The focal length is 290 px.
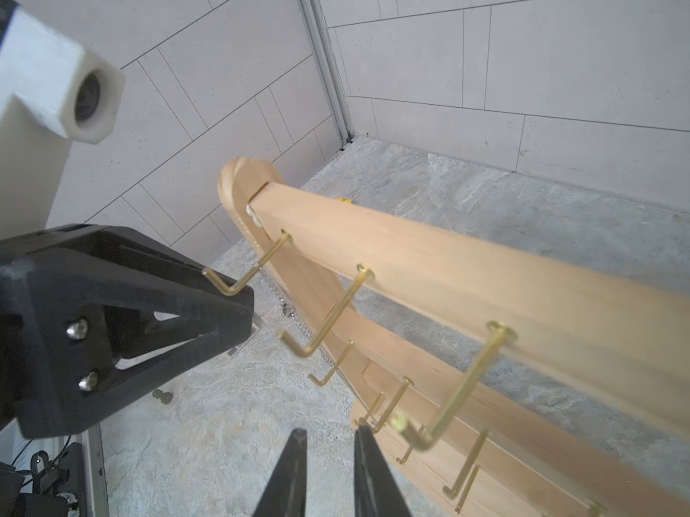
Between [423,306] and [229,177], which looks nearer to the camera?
[423,306]

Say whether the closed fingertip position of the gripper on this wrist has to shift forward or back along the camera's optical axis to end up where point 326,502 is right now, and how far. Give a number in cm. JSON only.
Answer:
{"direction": "forward", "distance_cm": 18.5}

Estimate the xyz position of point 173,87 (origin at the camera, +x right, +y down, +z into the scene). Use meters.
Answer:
(-0.300, -0.277, 0.503)

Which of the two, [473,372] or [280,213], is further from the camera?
[280,213]

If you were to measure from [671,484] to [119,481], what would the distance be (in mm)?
573

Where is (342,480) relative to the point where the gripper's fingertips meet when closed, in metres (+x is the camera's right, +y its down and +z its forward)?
(0.002, 0.155, 0.193)

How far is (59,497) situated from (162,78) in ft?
1.93

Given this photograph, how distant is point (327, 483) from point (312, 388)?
9.6 centimetres

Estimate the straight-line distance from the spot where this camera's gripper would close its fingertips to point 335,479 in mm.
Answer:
250

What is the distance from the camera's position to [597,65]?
351 mm

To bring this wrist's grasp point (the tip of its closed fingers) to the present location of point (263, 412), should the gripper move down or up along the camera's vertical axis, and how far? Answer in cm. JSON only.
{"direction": "down", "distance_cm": 12.8}

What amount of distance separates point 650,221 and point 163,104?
2.355 ft

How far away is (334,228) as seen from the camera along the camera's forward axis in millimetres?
98

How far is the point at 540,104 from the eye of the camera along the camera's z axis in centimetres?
41.5

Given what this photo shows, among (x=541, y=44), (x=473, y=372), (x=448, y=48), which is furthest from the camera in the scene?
(x=448, y=48)

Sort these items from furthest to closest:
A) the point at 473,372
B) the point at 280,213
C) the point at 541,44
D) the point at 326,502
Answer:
the point at 541,44 → the point at 326,502 → the point at 280,213 → the point at 473,372

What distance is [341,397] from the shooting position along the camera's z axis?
33.5 centimetres

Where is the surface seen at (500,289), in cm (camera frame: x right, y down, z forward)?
(3.6, 0.7, 7.0)

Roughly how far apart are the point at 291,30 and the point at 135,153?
371 millimetres

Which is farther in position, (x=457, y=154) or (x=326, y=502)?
(x=457, y=154)

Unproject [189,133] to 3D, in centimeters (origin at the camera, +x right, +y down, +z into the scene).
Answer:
(-29.6, -21.8, 54.1)

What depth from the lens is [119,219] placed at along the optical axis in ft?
1.70

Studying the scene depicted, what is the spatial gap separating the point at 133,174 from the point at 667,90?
2.400 feet

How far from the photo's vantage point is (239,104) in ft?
1.89

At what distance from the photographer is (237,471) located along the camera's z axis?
0.32m

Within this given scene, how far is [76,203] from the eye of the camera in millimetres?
472

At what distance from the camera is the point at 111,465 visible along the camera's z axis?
0.37m
